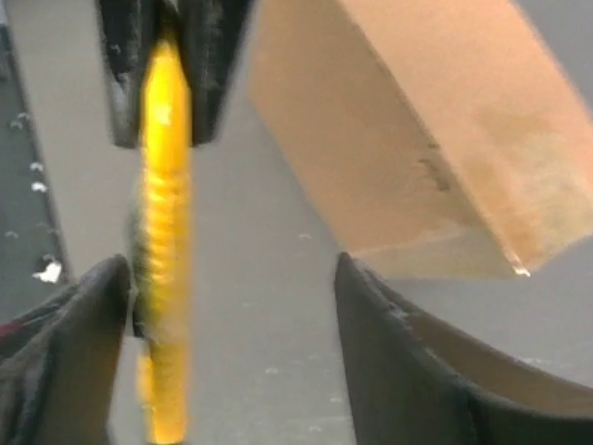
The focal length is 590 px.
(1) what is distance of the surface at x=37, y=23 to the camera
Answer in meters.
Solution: ~0.472 m
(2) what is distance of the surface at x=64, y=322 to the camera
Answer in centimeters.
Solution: ~10.1 cm
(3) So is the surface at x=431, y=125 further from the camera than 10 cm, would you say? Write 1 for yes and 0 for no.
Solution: 1
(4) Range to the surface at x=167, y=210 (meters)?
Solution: ~0.112 m
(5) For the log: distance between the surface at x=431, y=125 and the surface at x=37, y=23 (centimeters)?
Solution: ~38.6 cm
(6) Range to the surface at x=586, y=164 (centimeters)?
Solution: ~24.1 cm
